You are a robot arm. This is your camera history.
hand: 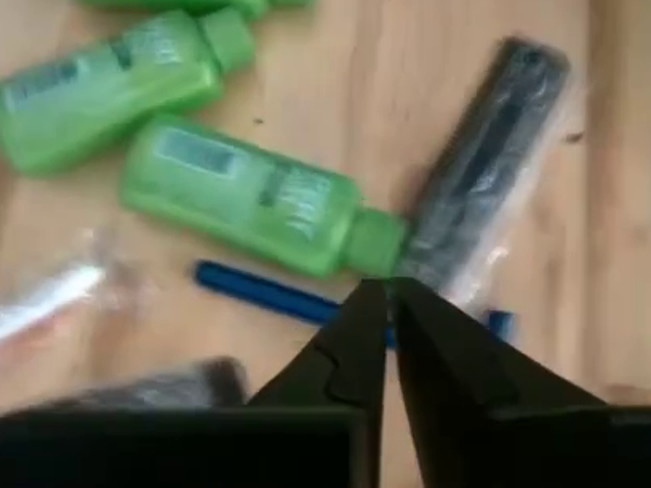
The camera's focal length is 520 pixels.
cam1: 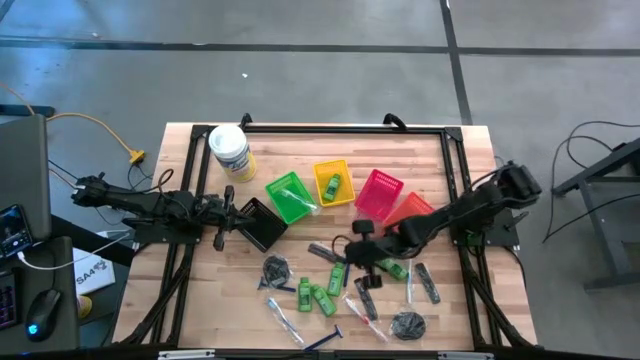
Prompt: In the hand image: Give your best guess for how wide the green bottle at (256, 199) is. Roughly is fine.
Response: It's about 34 millimeters across.

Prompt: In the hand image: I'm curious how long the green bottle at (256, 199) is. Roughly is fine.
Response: close to 100 millimeters

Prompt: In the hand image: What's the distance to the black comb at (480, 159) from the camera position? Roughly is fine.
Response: Depth: 204 millimeters.

